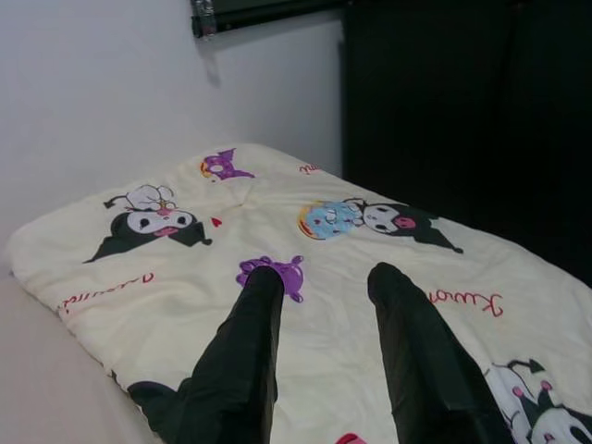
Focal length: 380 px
Prompt: How long would a straight line from the point at (101,253) to the point at (297,371) be (mm)? Answer in JSON.
Response: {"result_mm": 401}

Prompt: I want to know how far the point at (170,47) is from the point at (400,219). (in mm) Answer in JSON.
Response: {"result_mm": 603}

Prompt: Which of the two, the point at (220,285) or the point at (297,371), is further from the camera? Answer in JSON.
Response: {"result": "point at (220,285)"}

Prompt: What is the depth value of the point at (400,219) (mm)? Answer in JSON.
Response: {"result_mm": 721}

Prompt: Tell me the distance from the camera to the point at (149,402). (in mm) Answer in JSON.
Response: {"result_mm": 418}

Prompt: Of the point at (123,298) and the point at (101,253), which sits deeper in the scene? Answer in JSON.
Response: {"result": "point at (101,253)"}

